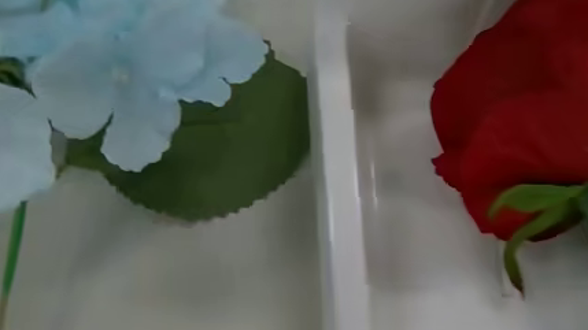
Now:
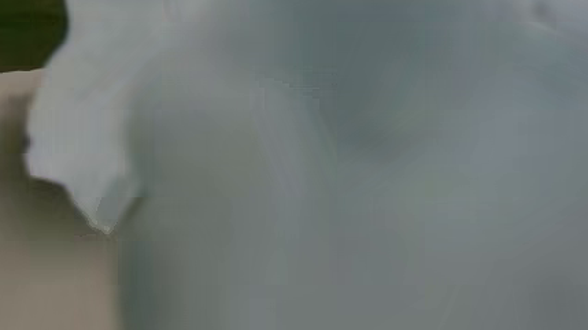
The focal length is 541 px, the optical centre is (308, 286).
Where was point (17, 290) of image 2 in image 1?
out of view
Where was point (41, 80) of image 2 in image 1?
out of view
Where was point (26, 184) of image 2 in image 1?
out of view
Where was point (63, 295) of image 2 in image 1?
out of view
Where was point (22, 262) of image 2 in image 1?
out of view
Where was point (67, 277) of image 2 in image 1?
out of view
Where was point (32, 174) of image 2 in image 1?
out of view
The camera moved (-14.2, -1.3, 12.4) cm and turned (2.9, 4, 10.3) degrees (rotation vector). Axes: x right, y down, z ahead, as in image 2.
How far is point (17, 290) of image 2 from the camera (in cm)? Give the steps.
In image 1: out of view, so can't triangulate
Estimated depth ≈ 11.4 cm
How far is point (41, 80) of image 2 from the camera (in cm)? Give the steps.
In image 1: out of view, so can't triangulate
Estimated depth ≈ 12.3 cm
